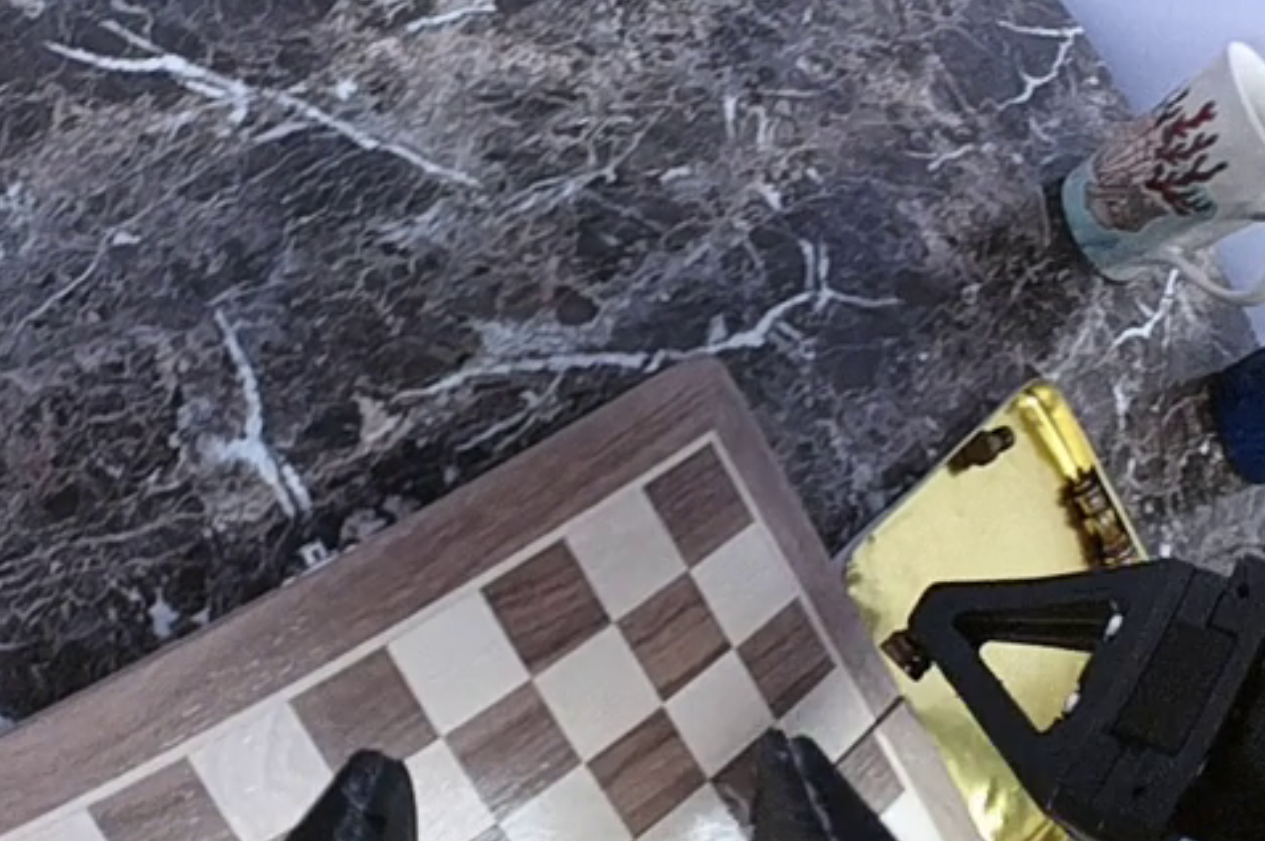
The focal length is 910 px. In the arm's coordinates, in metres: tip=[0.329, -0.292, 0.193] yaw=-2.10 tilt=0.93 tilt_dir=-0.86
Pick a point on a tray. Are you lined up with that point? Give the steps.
Tray: pixel (1020, 506)
Where the gripper would land, going straight down: (341, 732)
Error right in the picture ≈ 0.295 m
Error up in the picture ≈ 0.083 m
Picture right, in the arm's axes = (cos(yaw), sin(yaw)) = (cos(-2.10), sin(-2.10)) = (-0.505, -0.863)
Picture up, in the arm's axes = (-sin(yaw), cos(yaw)) = (0.863, -0.505)
Move = error right × picture right + error up × picture up = 0.295 × (-0.505, -0.863) + 0.083 × (0.863, -0.505) = (-0.077, -0.296) m
Goal = tip + move = (0.329, -0.292) + (-0.077, -0.296) = (0.252, -0.588) m
Distance to move = √((-0.077)² + (-0.296)²) = 0.306 m
Lined up (within 0.02 m)? 0.306 ≥ 0.02, so no
